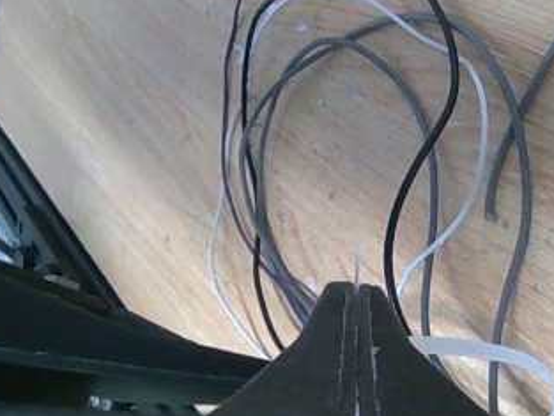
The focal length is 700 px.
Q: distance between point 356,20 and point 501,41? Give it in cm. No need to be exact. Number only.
7

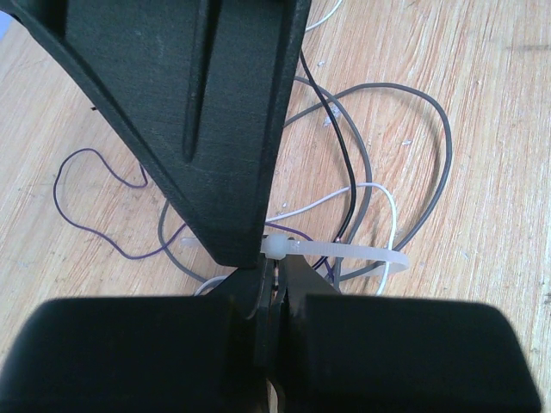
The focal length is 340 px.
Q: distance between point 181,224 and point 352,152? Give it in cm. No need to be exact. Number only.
13

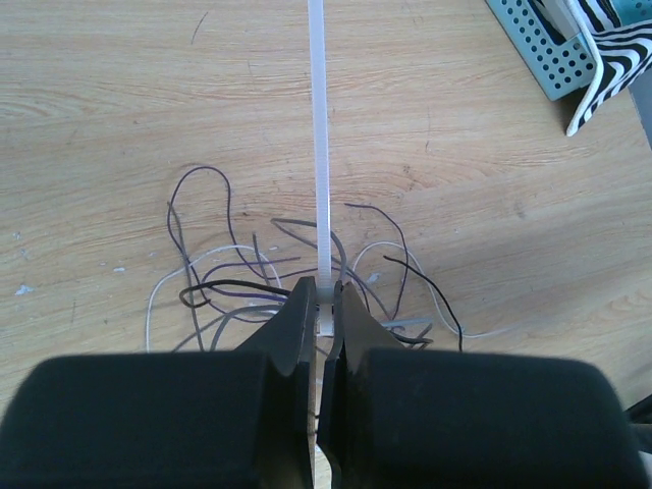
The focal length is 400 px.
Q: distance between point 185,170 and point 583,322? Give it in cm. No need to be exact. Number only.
50

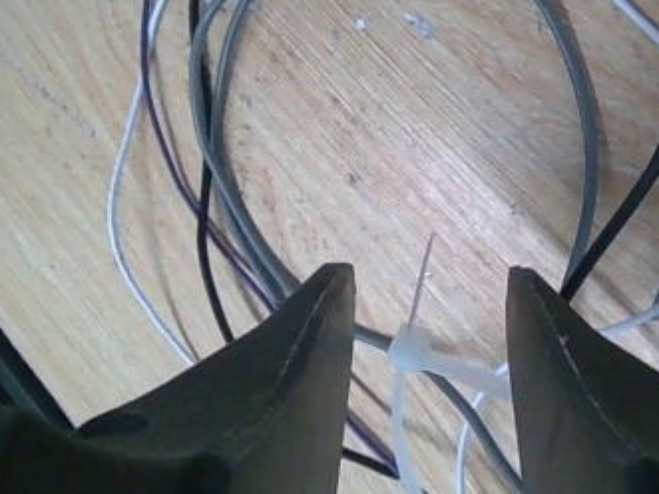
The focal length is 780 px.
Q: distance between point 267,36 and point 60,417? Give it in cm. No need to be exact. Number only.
17

